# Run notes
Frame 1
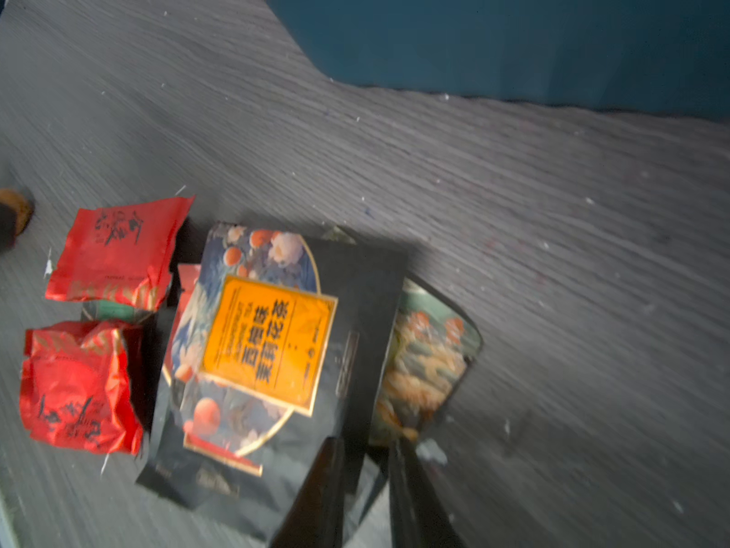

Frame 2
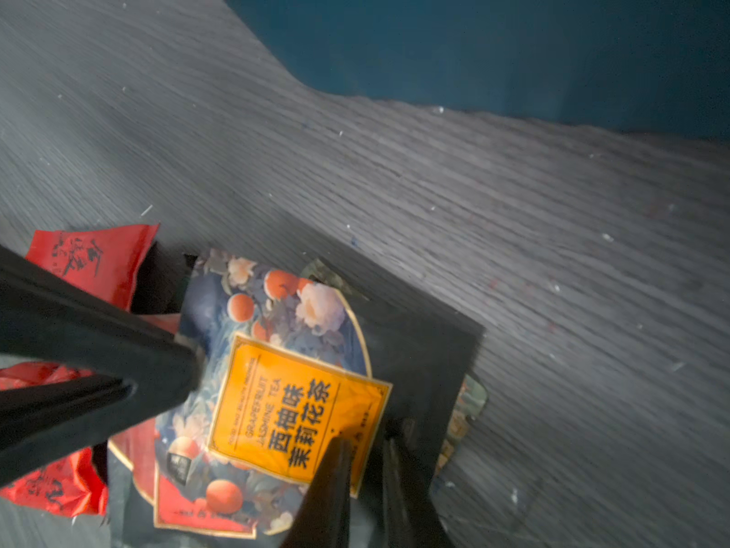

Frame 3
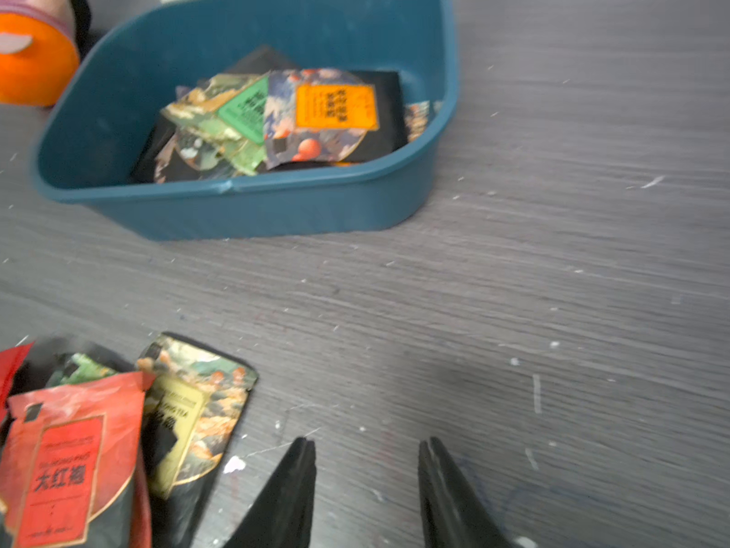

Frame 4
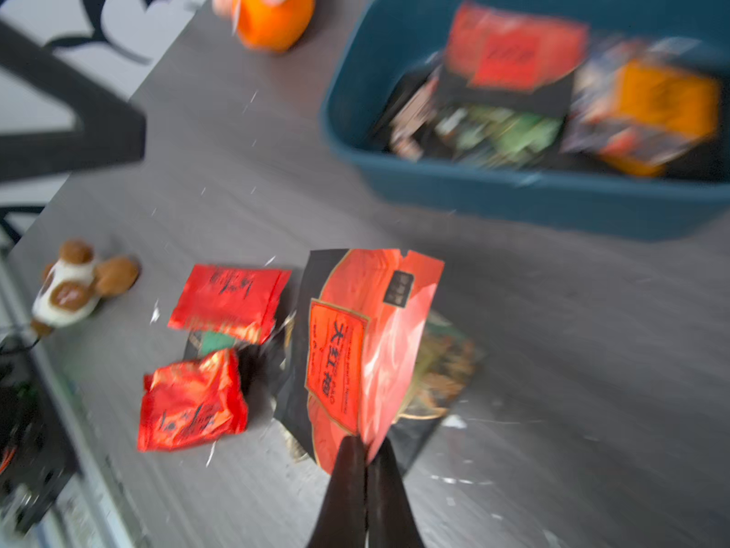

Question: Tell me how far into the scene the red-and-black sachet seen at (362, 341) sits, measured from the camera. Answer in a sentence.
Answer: The red-and-black sachet seen at (362, 341) sits about 0.090 meters away.

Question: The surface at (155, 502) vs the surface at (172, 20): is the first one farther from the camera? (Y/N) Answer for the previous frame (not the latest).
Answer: N

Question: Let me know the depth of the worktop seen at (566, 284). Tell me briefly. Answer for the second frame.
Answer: Close to 0.088 meters.

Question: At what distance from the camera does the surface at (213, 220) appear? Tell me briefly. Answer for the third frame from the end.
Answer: 0.143 meters or so.

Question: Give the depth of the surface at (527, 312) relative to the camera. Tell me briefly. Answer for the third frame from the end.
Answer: Roughly 0.091 meters from the viewpoint.

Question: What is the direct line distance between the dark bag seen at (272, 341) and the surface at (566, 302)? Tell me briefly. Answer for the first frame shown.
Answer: About 0.098 meters apart.

